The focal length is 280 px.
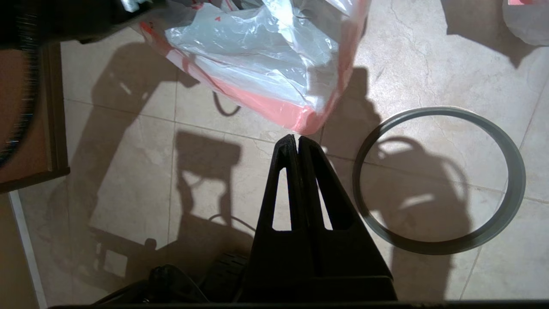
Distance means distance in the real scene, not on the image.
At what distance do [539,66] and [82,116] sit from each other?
87.5 cm

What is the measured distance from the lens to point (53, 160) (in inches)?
26.13

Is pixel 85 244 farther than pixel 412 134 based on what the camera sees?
Yes

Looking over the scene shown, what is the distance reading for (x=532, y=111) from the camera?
1.324 feet

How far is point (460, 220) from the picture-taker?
1.524 feet

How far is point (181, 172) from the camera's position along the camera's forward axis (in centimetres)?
60.3

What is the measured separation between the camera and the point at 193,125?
1.867 feet

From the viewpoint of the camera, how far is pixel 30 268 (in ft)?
2.72

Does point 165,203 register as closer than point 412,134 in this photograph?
No

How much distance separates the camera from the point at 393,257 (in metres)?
0.51

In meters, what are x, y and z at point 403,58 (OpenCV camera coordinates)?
(0.206, -0.161, 0.433)

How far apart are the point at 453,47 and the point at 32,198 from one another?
1044mm

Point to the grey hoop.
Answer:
(441, 247)

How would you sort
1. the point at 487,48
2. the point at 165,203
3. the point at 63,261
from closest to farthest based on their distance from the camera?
1. the point at 487,48
2. the point at 165,203
3. the point at 63,261

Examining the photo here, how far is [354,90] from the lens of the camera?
46.6 cm

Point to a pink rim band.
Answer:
[274, 107]

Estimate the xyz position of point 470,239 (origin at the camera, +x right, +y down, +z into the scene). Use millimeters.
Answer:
(336, 136, 466)

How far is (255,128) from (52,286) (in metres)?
0.82

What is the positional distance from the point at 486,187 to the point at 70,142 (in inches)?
34.86
